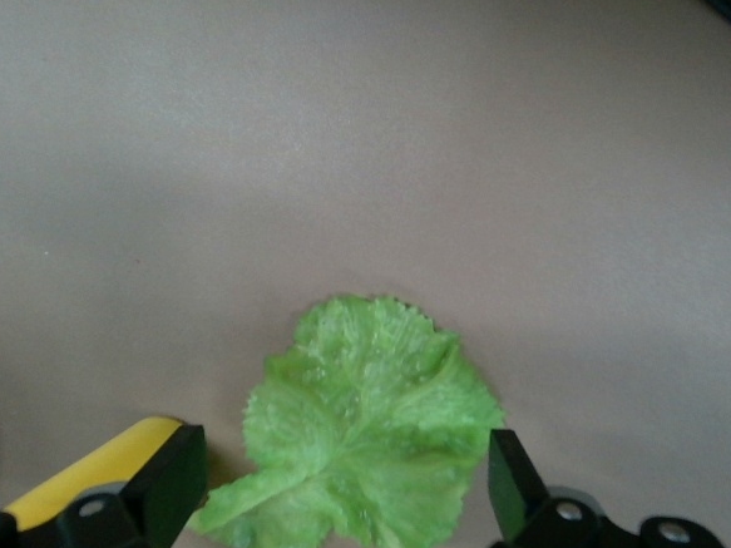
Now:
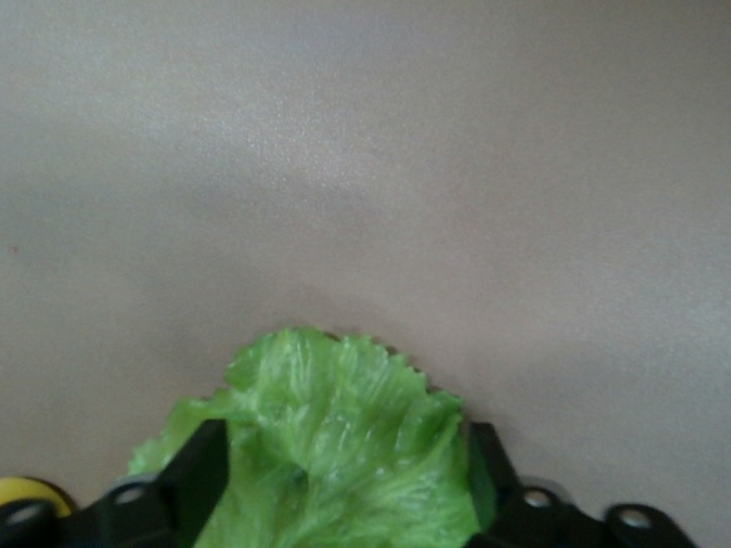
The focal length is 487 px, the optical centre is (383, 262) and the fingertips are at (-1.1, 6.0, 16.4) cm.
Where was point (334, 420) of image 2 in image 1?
[374, 353]
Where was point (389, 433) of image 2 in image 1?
[411, 359]
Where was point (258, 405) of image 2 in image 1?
[320, 352]
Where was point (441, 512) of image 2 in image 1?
[451, 403]
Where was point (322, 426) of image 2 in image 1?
[367, 358]
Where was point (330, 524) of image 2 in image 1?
[378, 421]
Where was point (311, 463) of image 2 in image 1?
[362, 383]
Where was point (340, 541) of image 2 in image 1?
[386, 431]
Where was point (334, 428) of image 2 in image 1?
[375, 358]
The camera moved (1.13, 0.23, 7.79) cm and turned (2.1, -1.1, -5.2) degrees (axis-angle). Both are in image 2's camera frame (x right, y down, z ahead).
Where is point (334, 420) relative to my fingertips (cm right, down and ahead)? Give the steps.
Match in image 1: (374, 353)
Lens distortion: small
Corrected for the turn = (374, 353) rotated by (-2.1, 1.1, 5.2) degrees = (374, 371)
Disparity in y = 371 − 420 = -49 px
Pixels from centre = 371 − 262 = 109 px
Depth = (focal length × move down − pixels from centre × move ahead) ÷ disparity = (487 × 0.23 − 109 × 7.79) ÷ (-49) = (112.01 − 849.11) ÷ (-49) = -737.1 ÷ (-49) = 15.0 cm
Right of the camera = (x − centre x) × depth ÷ focal length = (334 − 383) × 15.0 ÷ 487 = -1.5 cm
Down from the camera = (y − centre y) × depth ÷ focal length = (420 − 262) × 15.0 ÷ 487 = 4.9 cm
Offset = (right, down, depth) − fingertips = (-1.5, 4.9, 15.0) − (-1.1, 6.0, 16.4) = (-0.4, -1.1, -1.4) cm
Between the fingers? maybe
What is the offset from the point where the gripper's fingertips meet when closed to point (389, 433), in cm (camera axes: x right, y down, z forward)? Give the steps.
Match in image 1: (411, 359)
Lens distortion: small
Corrected for the turn = (411, 359) rotated by (-2.1, 1.1, 5.2) degrees = (411, 380)
Disparity in y = 380 − 433 = -53 px
Pixels from centre = 380 − 262 = 118 px
Depth = (focal length × move down − pixels from centre × move ahead) ÷ disparity = (487 × 0.23 − 118 × 7.79) ÷ (-53) = (112.01 − 919.22) ÷ (-53) = -807.21 ÷ (-53) = 15.2 cm
Right of the camera = (x − centre x) × depth ÷ focal length = (389 − 383) × 15.2 ÷ 487 = 0.2 cm
Down from the camera = (y − centre y) × depth ÷ focal length = (433 − 262) × 15.2 ÷ 487 = 5.3 cm
Offset = (right, down, depth) − fingertips = (0.2, 5.3, 15.2) − (-1.1, 6.0, 16.4) = (1.3, -0.7, -1.2) cm
Between the fingers? yes
